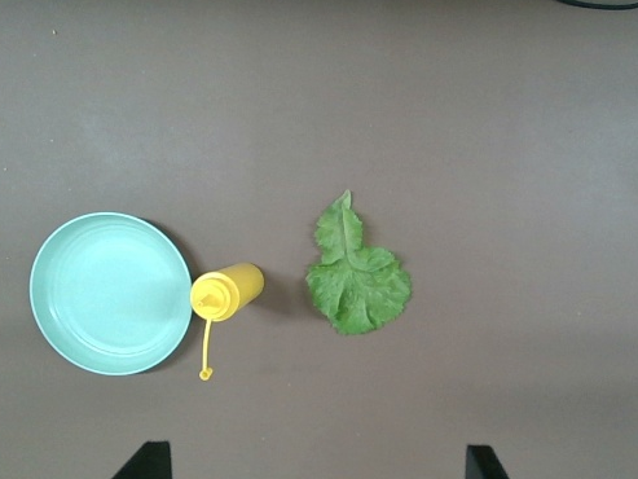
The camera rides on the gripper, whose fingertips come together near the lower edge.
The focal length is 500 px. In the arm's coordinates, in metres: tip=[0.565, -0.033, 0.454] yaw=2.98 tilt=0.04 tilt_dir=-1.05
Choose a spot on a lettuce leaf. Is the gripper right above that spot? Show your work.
Lettuce leaf: pixel (360, 285)
Where the gripper would land: (353, 292)
Offset right in the image ≈ 0.009 m
Offset up in the image ≈ 0.009 m
Image right, in the arm's axes = (cos(yaw), sin(yaw)) = (cos(2.98), sin(2.98)) = (-0.987, 0.161)
Image up, in the arm's axes = (-sin(yaw), cos(yaw)) = (-0.161, -0.987)
Move = offset right · image right + offset up · image up = 0.009 · (-0.987, 0.161) + 0.009 · (-0.161, -0.987) = (-0.010, -0.007) m
New position = tip + move = (0.565, -0.033) + (-0.010, -0.007) = (0.555, -0.040) m
Distance to move = √((-0.010)² + (-0.007)²) = 0.012 m
Lined up (within 0.02 m)? 0.012 < 0.02, so yes
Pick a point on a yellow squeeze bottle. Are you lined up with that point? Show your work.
Yellow squeeze bottle: pixel (219, 291)
Where the gripper would land: (353, 292)
Offset right in the image ≈ -0.122 m
Offset up in the image ≈ 0.019 m
Image right, in the arm's axes = (cos(yaw), sin(yaw)) = (cos(2.98), sin(2.98)) = (-0.987, 0.161)
Image up, in the arm's axes = (-sin(yaw), cos(yaw)) = (-0.161, -0.987)
Move = offset right · image right + offset up · image up = -0.122 · (-0.987, 0.161) + 0.019 · (-0.161, -0.987) = (0.117, -0.038) m
New position = tip + move = (0.565, -0.033) + (0.117, -0.038) = (0.682, -0.071) m
Distance to move = √(0.117² + (-0.038)²) = 0.123 m
Lined up (within 0.02 m)? 0.123 ≥ 0.02, so no
